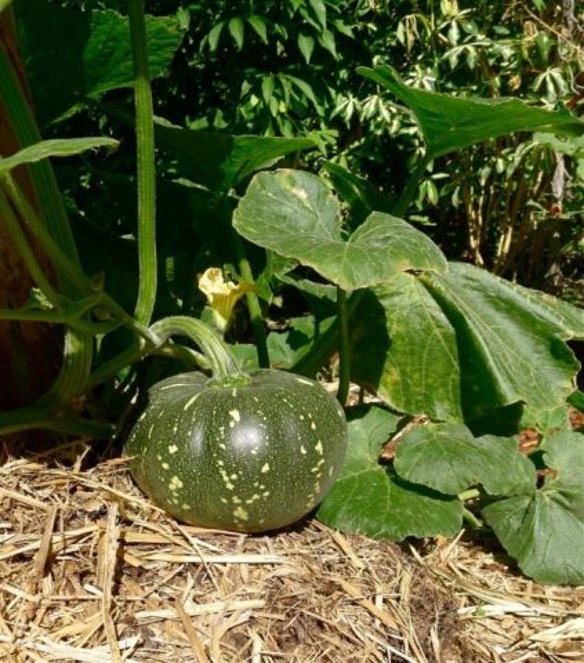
How wide should I open the fingers to get around the yellow squash flower in meters? Leave out the unit.
0.06
Which is farther out, the pumpkin near (236, 448) or the thick green stem near (253, 304)?
thick green stem
What's the minimum gripper opening that fits around the pumpkin near (236, 448) in meters? Leave out the unit.
0.21
gripper aperture needed for the pumpkin stem near (205, 343) in meters? Leave out the unit.
0.02
What's the depth of the yellow squash flower in this frame in meters? Leave out the unit.
1.47
